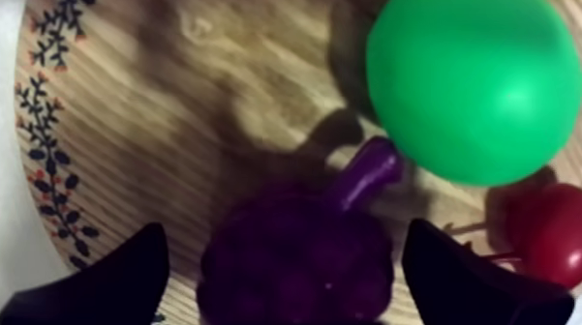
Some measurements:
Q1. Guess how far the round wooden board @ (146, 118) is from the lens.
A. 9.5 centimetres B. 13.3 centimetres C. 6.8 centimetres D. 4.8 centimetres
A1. B

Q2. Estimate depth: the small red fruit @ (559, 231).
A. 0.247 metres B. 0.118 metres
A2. B

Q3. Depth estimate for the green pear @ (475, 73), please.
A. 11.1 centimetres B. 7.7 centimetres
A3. B

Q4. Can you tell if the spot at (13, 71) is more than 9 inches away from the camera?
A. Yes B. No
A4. B

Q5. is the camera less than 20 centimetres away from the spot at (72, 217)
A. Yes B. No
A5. A

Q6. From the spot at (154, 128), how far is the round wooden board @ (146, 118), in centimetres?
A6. 0.5 centimetres

